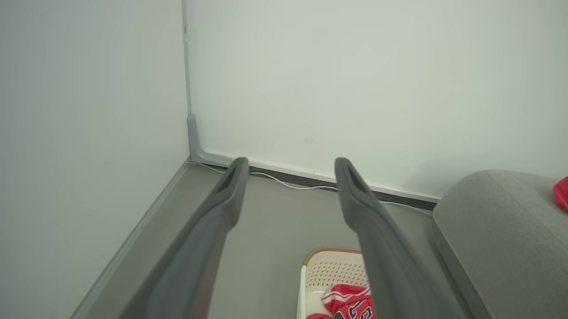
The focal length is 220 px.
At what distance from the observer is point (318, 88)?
1.998 feet

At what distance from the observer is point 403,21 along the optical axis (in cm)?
50.2

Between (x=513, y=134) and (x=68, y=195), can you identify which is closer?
(x=68, y=195)

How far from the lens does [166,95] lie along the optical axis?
51.2cm

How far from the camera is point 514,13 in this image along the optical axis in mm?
458

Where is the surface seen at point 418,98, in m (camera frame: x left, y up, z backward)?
(-0.376, 0.155, -0.601)

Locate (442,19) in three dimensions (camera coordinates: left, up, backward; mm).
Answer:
(-371, 314, -489)

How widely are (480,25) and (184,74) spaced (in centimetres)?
73.8

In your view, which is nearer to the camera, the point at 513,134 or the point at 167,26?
the point at 167,26

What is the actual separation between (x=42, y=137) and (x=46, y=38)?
0.116 m

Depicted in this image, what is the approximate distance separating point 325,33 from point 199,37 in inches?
12.60

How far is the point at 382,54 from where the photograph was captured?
54.8 centimetres

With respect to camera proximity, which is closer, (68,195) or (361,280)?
(68,195)

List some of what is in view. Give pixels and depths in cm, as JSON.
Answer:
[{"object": "basket", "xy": [328, 268], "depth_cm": 47.5}]

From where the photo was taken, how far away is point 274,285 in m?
0.495

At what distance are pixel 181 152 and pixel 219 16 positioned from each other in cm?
38.8

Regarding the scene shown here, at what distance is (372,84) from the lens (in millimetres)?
590

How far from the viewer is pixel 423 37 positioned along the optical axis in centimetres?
51.6
